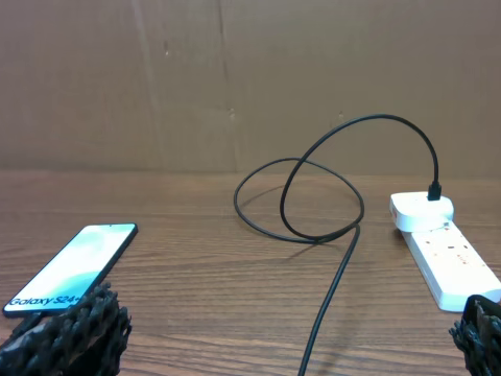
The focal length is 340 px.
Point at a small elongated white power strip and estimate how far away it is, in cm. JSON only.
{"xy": [458, 275], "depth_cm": 33.8}
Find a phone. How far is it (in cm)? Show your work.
Location: (77, 267)
Edges: (34, 312), (123, 223)
Size in pixels = sqrt((123 - 34)**2 + (312 - 223)**2) = 126 px
Actual size ~ 15.3 cm
Depth = focal length * actual size / size in pixels = 340 * 15.3 / 126 = 41.3 cm
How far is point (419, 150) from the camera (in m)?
0.60
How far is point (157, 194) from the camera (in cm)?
57.4
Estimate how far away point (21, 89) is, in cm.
62.8
